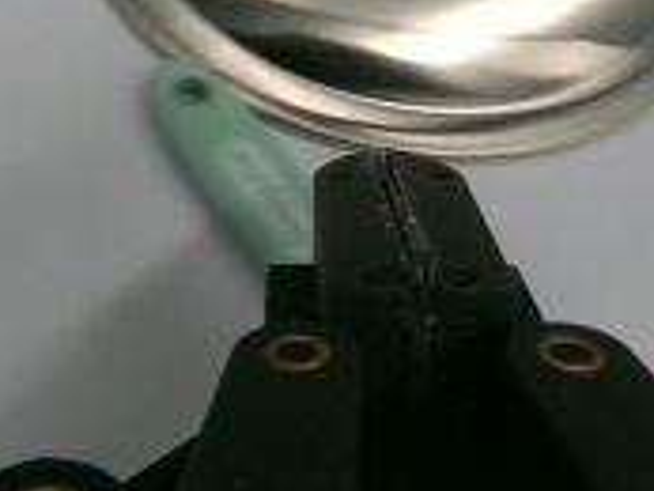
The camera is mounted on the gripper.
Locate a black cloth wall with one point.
This photo doesn't show any black cloth wall.
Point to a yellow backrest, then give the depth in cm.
This image doesn't seem to have a yellow backrest in it.
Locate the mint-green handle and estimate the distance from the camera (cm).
<236, 160>, 14.4 centimeters
